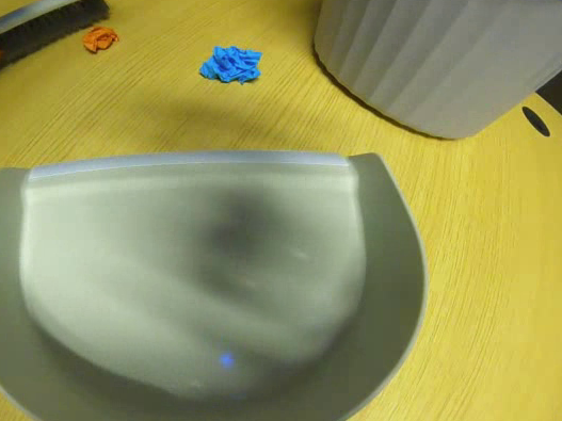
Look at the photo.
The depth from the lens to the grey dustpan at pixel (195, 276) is 6 inches.
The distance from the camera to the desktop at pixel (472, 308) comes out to 9 inches.
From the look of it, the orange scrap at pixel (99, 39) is 10 inches from the camera.
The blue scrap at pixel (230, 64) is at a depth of 10 inches.
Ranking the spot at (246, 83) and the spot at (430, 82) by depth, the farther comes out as the spot at (246, 83).
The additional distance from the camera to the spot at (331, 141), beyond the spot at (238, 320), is 4 inches.
